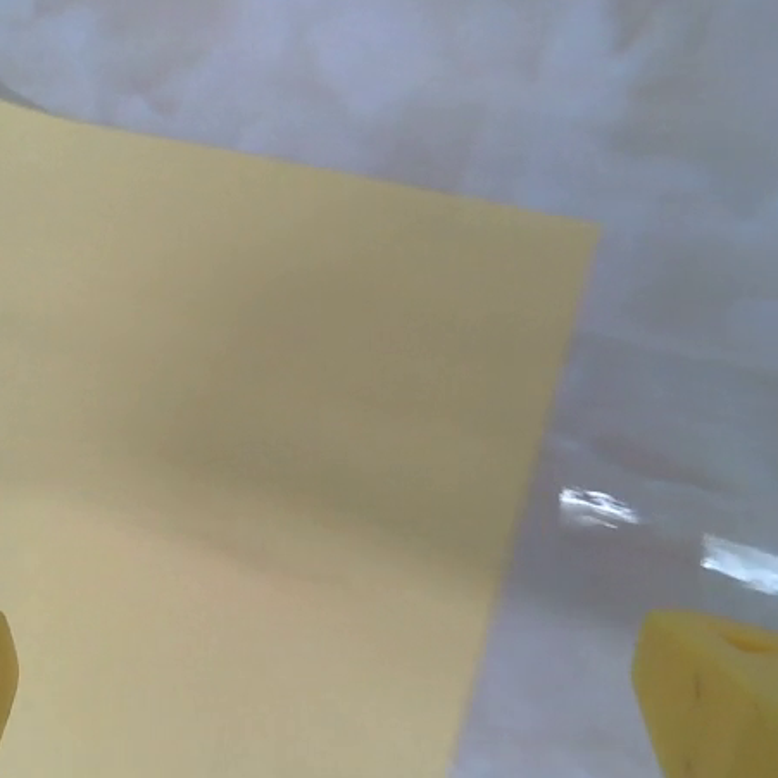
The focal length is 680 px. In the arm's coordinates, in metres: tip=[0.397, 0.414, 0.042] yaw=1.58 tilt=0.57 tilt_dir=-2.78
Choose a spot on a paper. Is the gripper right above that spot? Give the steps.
Paper: at (192, 407)
Spot straight below the gripper: (361, 593)
Error right in the picture: about -0.033 m
Error up in the picture: about 0.034 m
Picture right, in the arm's axes = (cos(yaw), sin(yaw)) = (cos(1.58), sin(1.58)) = (-0.009, 1.000)
Picture up, in the arm's axes = (-sin(yaw), cos(yaw)) = (-1.000, -0.009)
Move = error right * picture right + error up * picture up = -0.033 * (-0.009, 1.000) + 0.034 * (-1.000, -0.009) = (-0.034, -0.033) m
Goal = tip + move = (0.397, 0.414) + (-0.034, -0.033) = (0.363, 0.381) m
Distance to move = sqrt((-0.034)^2 + (-0.033)^2) = 0.047 m
Lined up (within 0.02 m)? 0.047 >= 0.02, so no
